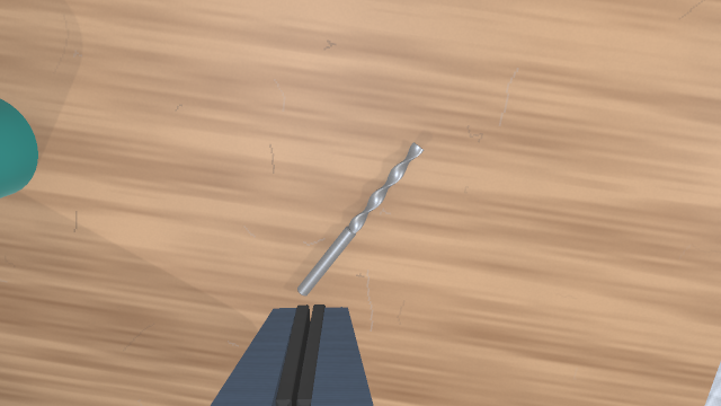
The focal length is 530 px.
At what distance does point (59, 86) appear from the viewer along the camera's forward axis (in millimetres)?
177

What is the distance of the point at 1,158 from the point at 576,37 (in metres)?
0.18

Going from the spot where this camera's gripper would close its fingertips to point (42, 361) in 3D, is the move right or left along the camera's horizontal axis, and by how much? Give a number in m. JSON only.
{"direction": "left", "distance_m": 0.114}

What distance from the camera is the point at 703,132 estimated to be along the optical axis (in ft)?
0.56

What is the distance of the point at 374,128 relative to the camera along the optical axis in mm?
176

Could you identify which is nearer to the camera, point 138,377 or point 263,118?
point 263,118

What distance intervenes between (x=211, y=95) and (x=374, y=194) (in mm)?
63

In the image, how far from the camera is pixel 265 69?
173 mm

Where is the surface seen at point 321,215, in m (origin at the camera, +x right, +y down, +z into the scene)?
(-0.014, 0.004, 0.184)

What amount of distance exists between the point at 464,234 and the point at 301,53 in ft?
0.27

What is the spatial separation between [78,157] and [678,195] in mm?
204

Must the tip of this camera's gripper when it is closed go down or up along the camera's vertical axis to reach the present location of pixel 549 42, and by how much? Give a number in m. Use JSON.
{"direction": "up", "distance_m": 0.072}

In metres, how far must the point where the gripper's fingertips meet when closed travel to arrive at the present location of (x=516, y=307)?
0.11

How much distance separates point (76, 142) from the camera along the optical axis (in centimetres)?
18.2

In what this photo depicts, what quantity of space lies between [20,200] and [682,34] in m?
0.23

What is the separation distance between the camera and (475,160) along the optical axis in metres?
0.18

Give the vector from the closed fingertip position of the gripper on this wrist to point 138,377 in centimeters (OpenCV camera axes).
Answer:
(-7.7, 4.5, 10.8)

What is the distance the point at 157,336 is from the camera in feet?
0.66

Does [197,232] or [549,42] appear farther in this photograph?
[197,232]

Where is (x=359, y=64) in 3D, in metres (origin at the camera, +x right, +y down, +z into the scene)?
(0.000, -0.044, 0.171)

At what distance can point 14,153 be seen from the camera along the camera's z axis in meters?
0.17

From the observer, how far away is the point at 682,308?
18.7 cm

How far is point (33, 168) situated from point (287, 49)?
0.322 feet

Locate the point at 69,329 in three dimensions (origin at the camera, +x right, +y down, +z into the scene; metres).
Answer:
(-0.110, 0.048, 0.201)
